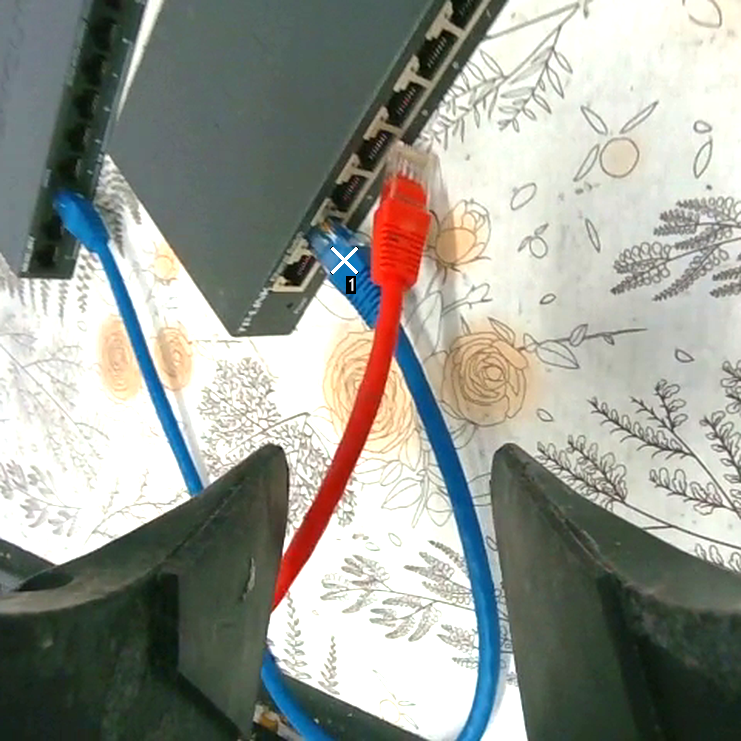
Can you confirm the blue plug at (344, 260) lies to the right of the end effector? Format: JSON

{"answer": false}

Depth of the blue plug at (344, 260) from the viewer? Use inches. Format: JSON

{"answer_in": 7.4}

